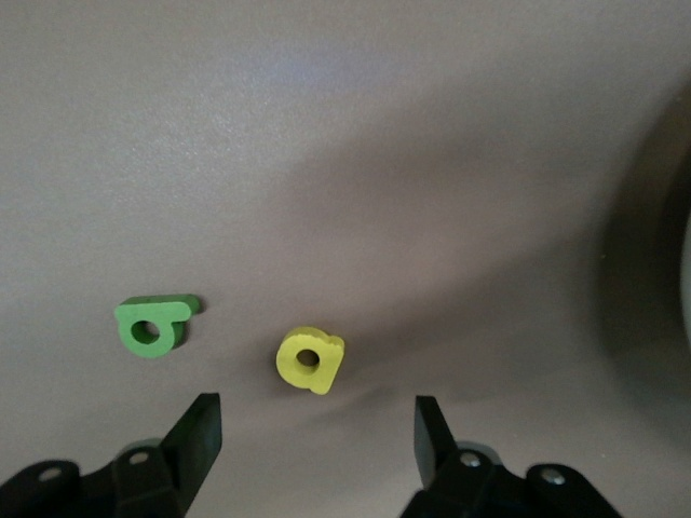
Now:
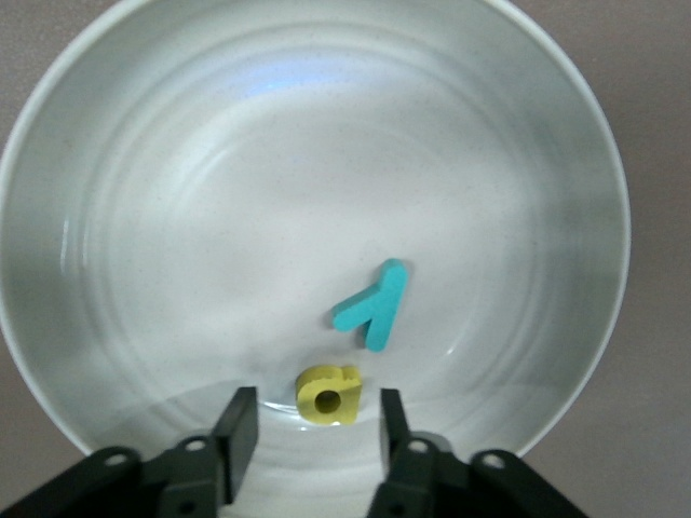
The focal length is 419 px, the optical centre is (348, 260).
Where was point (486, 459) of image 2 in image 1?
on the gripper
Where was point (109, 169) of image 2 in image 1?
out of view
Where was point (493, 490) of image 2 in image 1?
on the gripper
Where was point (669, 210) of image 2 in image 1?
out of view
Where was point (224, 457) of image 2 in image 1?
on the gripper
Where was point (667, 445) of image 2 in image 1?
out of view
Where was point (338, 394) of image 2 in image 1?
moved
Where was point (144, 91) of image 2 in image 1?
out of view
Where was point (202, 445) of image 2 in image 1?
on the gripper
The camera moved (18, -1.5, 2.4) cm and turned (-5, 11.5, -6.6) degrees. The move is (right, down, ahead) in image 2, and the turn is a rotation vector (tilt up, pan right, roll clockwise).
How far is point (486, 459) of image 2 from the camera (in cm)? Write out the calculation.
Same point in image 1: it moves with the camera, so can't triangulate
Estimated depth ≈ 10.8 cm
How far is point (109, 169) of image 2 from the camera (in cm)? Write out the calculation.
Same point in image 1: out of view, so can't triangulate
Estimated depth ≈ 12.5 cm
